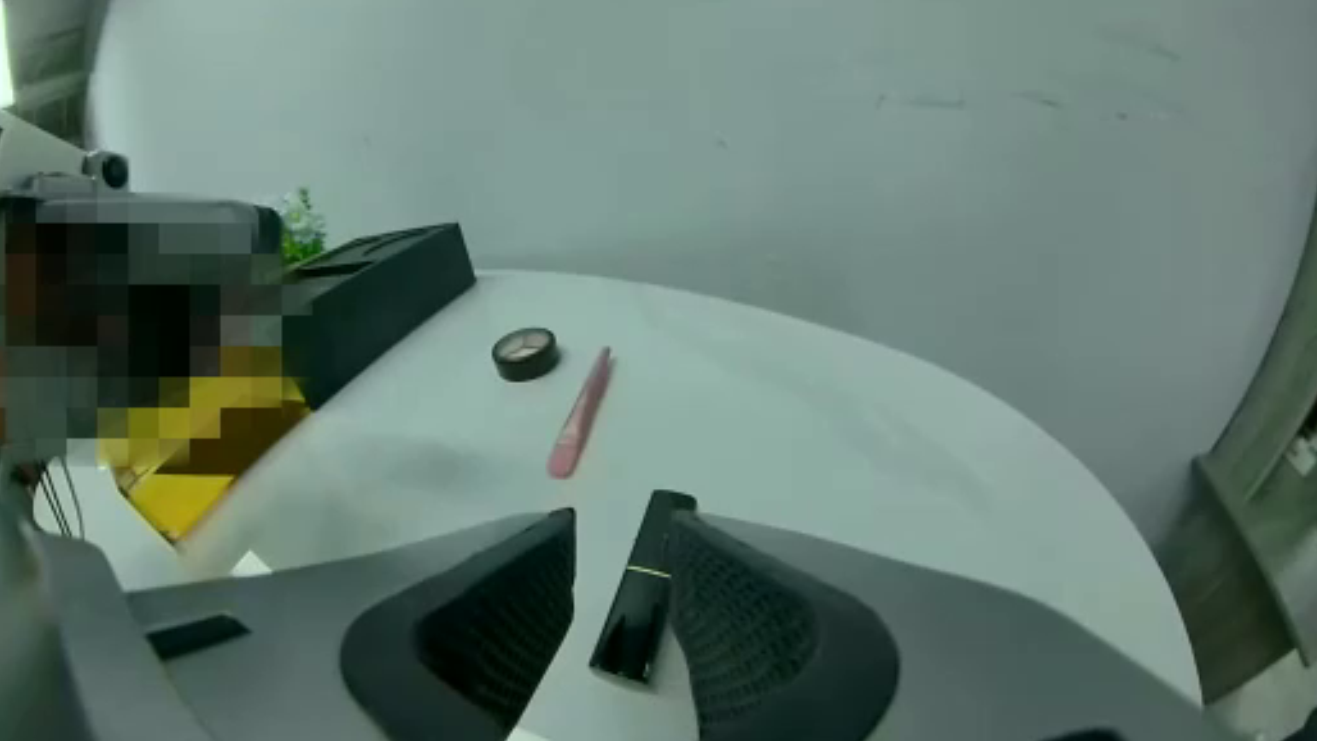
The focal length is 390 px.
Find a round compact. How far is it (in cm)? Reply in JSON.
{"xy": [526, 355], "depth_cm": 27.2}
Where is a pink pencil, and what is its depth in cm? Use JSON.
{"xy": [580, 408], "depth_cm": 23.3}
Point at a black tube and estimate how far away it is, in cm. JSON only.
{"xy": [636, 629], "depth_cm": 12.1}
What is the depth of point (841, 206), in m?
0.361
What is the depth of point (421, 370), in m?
0.308
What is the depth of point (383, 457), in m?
0.222
